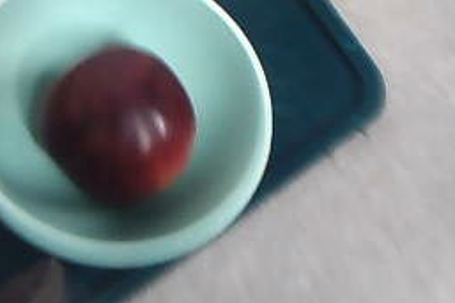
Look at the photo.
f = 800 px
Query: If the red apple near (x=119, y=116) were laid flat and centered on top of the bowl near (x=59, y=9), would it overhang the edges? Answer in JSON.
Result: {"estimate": "no"}
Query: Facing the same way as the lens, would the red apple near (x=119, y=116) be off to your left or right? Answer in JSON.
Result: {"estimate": "left"}
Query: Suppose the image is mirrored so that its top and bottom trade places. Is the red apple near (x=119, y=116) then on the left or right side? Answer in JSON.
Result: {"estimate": "left"}
